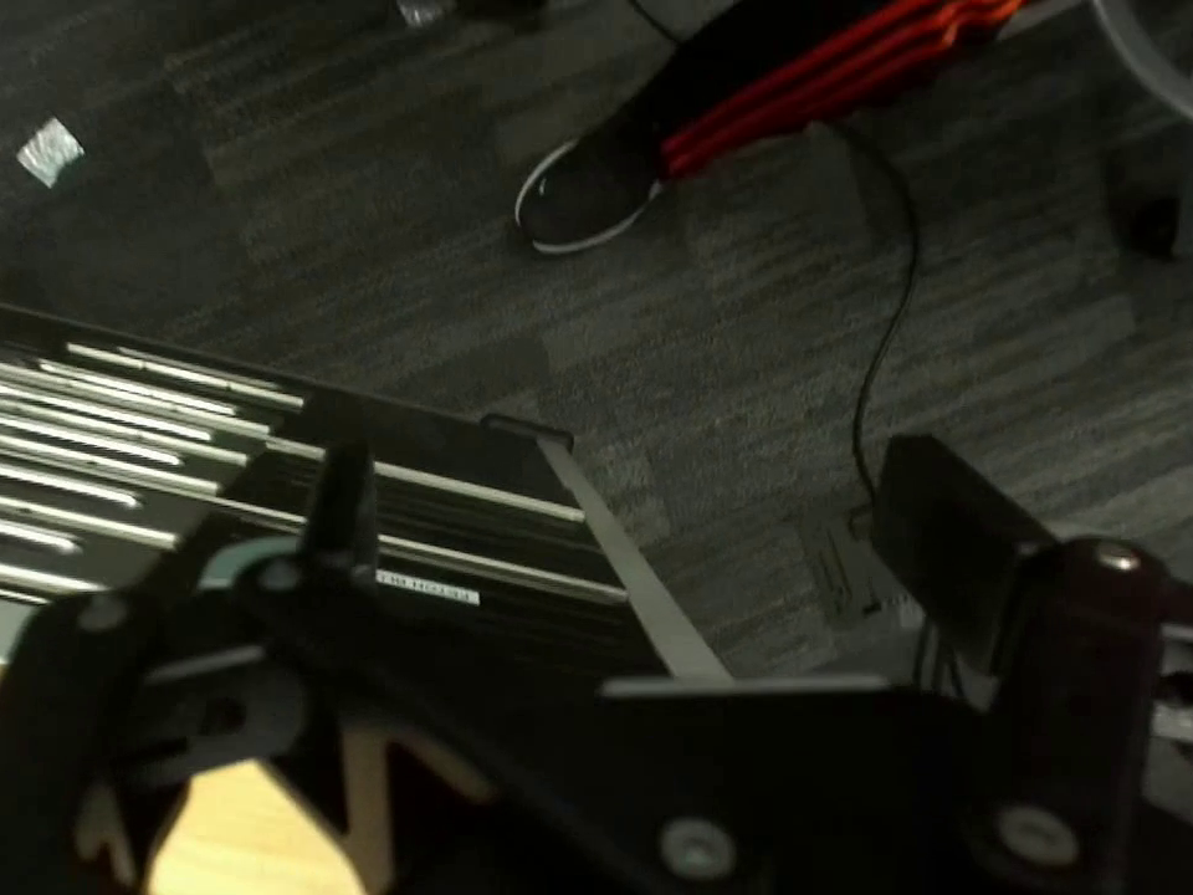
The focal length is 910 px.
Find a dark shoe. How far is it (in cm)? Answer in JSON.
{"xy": [590, 188], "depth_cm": 112.9}
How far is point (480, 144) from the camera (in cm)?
115.0
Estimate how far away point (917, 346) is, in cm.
121.0
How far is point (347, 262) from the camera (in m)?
1.172
